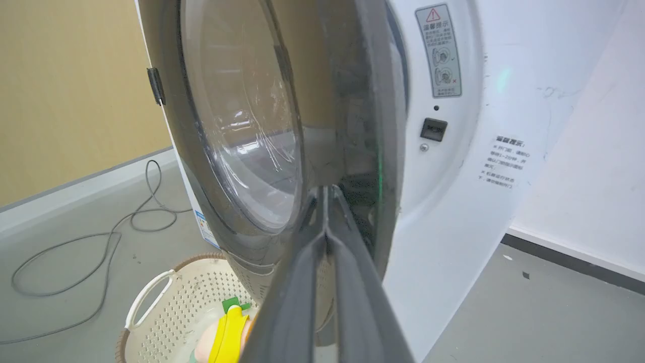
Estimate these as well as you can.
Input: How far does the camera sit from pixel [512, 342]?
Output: I'd estimate 0.531 meters.
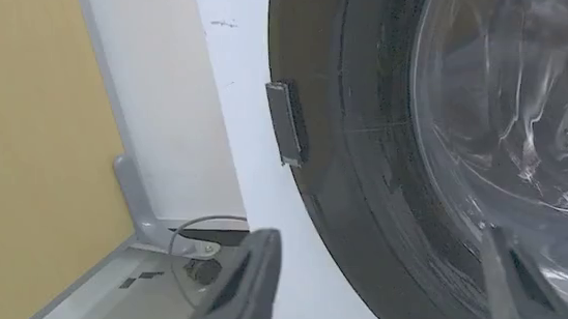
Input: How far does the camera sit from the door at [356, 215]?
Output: I'd estimate 0.397 meters.
